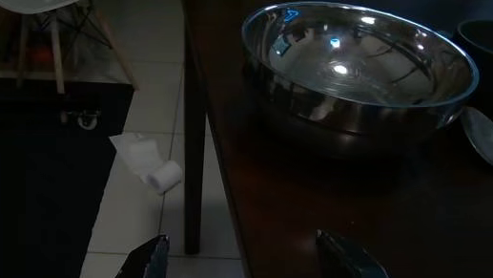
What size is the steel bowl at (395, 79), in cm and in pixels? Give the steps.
Real size ≈ 15.6 cm
Edge pixels: (245, 79), (478, 79)
Apparent size = 478 − 245 = 233 px
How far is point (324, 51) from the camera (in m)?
0.344
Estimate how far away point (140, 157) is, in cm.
128.4
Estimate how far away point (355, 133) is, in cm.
25.4
